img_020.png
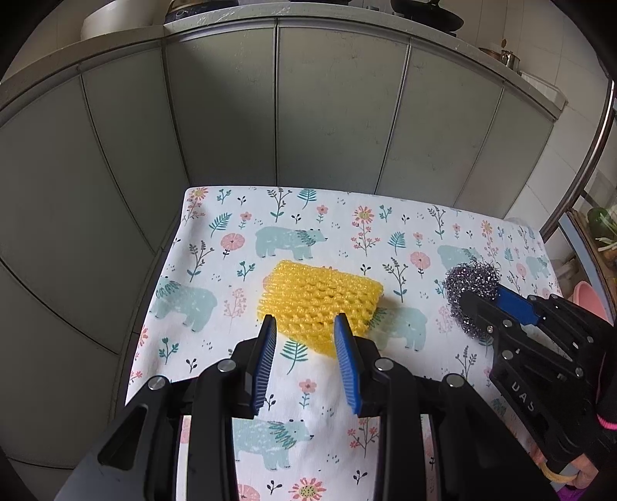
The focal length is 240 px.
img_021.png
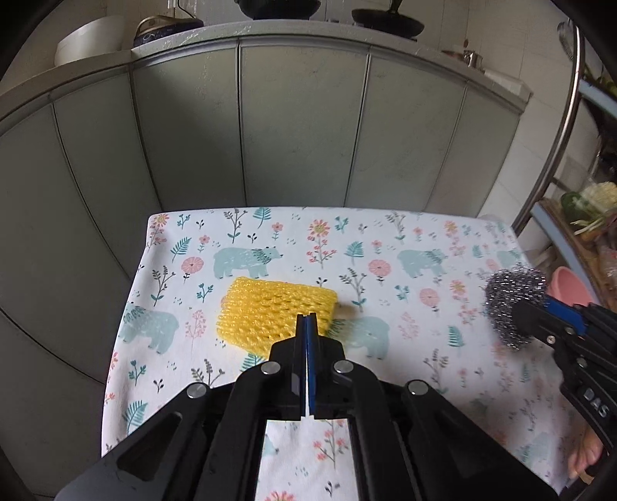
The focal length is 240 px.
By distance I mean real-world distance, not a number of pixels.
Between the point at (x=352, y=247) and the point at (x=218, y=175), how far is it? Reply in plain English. The distance of the point at (x=218, y=175) from the point at (x=352, y=247) is about 739 millimetres.
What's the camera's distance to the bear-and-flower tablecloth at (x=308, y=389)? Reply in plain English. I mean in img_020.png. The bear-and-flower tablecloth at (x=308, y=389) sits 142 millimetres from the camera.
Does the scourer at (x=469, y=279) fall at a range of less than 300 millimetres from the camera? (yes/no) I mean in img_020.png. Yes
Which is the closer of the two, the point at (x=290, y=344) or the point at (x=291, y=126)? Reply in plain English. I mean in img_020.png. Out of the point at (x=290, y=344) and the point at (x=291, y=126), closest to the camera is the point at (x=290, y=344).
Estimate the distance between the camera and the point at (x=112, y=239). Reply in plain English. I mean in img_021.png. Judging by eye, the point at (x=112, y=239) is 539 millimetres from the camera.
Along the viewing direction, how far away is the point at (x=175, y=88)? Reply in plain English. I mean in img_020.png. Judging by eye, the point at (x=175, y=88) is 552 millimetres from the camera.
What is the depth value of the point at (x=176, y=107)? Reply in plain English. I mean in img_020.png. From the lens, the point at (x=176, y=107) is about 610 millimetres away.
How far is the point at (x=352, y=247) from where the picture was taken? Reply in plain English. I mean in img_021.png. The point at (x=352, y=247) sits 235 millimetres from the camera.
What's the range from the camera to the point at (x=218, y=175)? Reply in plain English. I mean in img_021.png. The point at (x=218, y=175) is at a depth of 795 millimetres.
